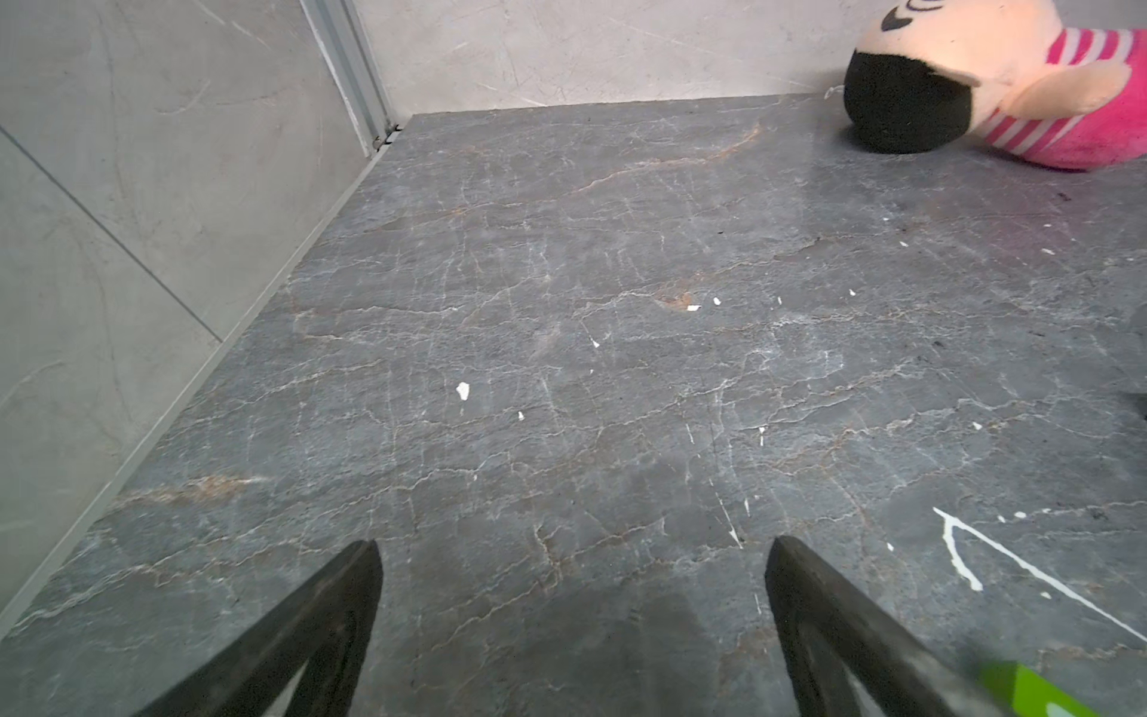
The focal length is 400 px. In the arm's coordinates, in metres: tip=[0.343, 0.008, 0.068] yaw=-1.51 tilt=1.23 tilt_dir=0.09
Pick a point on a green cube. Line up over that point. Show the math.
Green cube: pixel (1021, 691)
Going straight down, the gripper lands at: (587, 623)
Gap right in the image: about 0.115 m
Gap up in the image: about -0.020 m
Image right, in the arm's axes = (cos(yaw), sin(yaw)) = (cos(-1.51), sin(-1.51)) = (0.061, -0.998)
Image up, in the arm's axes = (-sin(yaw), cos(yaw)) = (0.998, 0.061)
Move = gap right * image right + gap up * image up = 0.115 * (0.061, -0.998) + (-0.020) * (0.998, 0.061) = (-0.013, -0.116) m
New position = tip + move = (0.343, 0.008) + (-0.013, -0.116) = (0.330, -0.108) m
Distance to move = sqrt((-0.013)^2 + (-0.116)^2) = 0.117 m
Lined up to begin with (within 0.02 m)? 0.117 >= 0.02, so no
